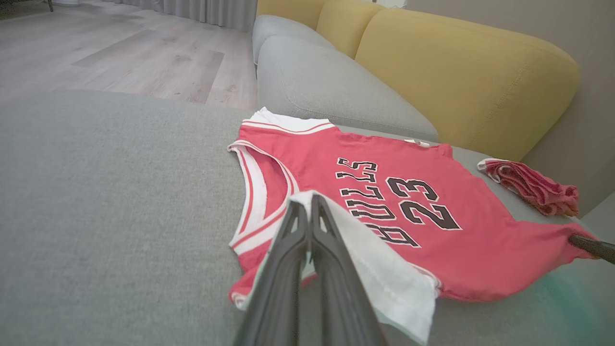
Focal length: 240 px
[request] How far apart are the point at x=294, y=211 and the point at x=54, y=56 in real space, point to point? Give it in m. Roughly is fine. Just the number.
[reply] 1.92
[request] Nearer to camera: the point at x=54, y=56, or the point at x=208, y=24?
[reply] point at x=54, y=56
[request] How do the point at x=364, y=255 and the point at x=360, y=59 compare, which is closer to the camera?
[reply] point at x=364, y=255
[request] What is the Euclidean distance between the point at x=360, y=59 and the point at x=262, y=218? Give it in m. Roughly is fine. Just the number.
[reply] 1.55
